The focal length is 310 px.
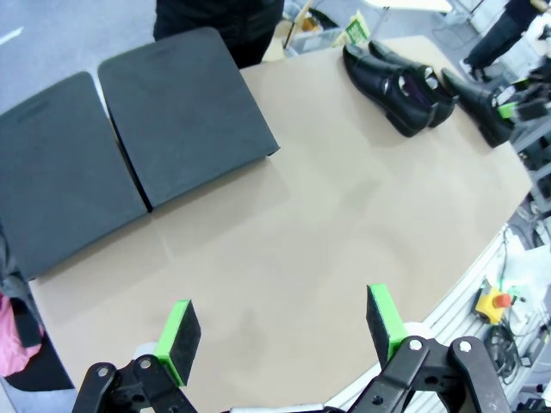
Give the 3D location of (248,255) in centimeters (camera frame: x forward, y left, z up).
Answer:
(47.7, 4.4, -6.8)

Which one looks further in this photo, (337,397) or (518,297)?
(518,297)

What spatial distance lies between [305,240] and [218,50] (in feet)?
1.141

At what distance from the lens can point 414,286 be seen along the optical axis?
52.3cm

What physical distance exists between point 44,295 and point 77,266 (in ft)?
0.256

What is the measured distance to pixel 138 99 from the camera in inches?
16.15

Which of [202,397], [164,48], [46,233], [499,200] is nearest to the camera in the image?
[46,233]

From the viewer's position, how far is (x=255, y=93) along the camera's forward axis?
0.582 meters

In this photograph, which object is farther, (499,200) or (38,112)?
(499,200)

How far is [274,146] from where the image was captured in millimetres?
479

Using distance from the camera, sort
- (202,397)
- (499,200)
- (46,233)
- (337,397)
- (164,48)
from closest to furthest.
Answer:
(46,233) → (202,397) → (164,48) → (337,397) → (499,200)

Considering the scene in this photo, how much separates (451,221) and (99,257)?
666 mm

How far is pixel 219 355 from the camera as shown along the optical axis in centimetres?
41.6

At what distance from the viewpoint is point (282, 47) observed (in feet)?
5.136

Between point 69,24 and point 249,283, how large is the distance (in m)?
2.419

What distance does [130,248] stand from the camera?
437 mm

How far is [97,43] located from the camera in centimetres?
162.7

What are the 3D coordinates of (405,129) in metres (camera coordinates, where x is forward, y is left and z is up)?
(0.613, -0.275, 0.175)

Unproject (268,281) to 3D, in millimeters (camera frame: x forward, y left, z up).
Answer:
(470, 14, -107)

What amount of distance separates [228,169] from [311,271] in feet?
0.672

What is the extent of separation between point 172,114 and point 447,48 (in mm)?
3240

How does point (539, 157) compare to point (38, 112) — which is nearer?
point (38, 112)

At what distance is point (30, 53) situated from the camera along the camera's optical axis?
1.483m
